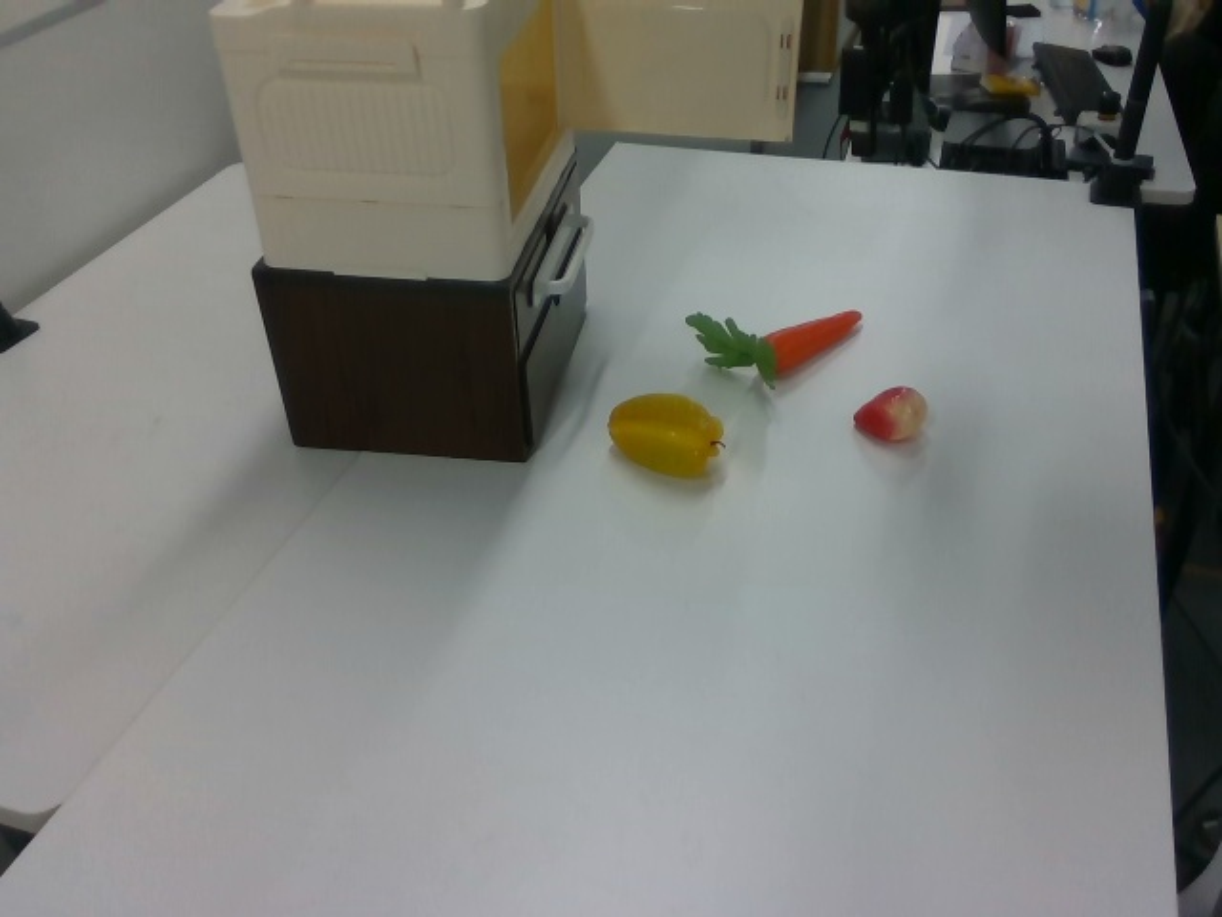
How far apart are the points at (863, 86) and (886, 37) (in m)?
0.057
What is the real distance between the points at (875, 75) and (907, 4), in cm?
6.8
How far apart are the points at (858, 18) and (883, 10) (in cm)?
2.4
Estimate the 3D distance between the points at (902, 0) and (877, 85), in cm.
7.4
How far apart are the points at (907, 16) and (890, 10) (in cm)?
1.7
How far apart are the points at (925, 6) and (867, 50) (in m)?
0.072
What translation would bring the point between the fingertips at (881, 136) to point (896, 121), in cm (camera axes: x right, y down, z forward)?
2.2, -2.3, 2.9
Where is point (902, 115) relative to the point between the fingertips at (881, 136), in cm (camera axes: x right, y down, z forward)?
2.6, -2.7, 2.3
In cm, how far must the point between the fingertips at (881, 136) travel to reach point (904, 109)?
4.5
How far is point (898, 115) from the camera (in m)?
1.156
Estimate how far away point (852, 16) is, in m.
1.048
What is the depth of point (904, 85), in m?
1.137
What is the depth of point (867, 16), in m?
1.036
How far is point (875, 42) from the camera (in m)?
1.044
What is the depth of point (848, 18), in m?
1.055
